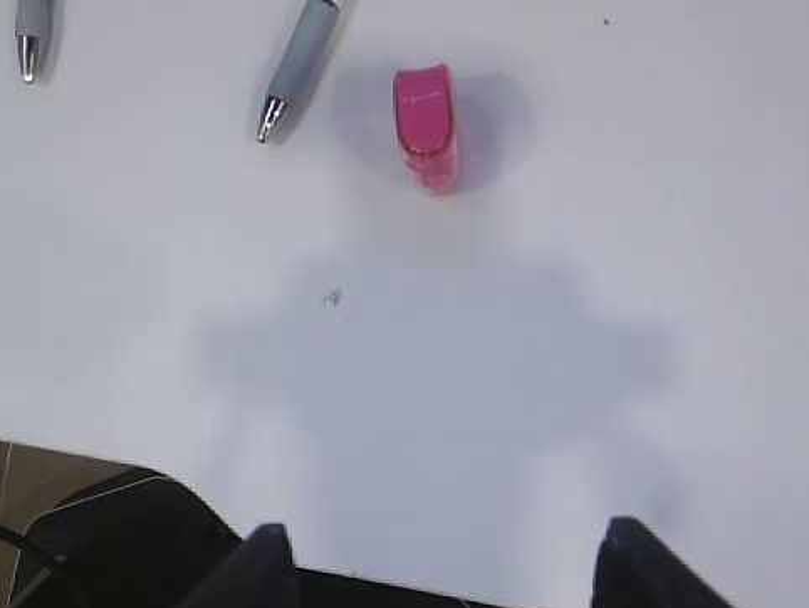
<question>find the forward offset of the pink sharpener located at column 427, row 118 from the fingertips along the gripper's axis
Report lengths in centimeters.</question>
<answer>About 17.3 centimeters along the axis.</answer>
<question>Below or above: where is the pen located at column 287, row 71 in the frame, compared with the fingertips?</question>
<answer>The pen located at column 287, row 71 appears above the fingertips in the frame.</answer>
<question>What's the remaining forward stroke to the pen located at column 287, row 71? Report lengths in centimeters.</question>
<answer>21.7 centimeters or so.</answer>
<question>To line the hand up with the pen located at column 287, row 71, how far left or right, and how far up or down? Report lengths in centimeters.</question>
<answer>Move the gripper 5.0 centimeters left and 4.8 centimeters up.</answer>
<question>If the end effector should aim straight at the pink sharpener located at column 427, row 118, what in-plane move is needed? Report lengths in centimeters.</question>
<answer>Just 0.0 centimeters left and 3.8 centimeters up.</answer>
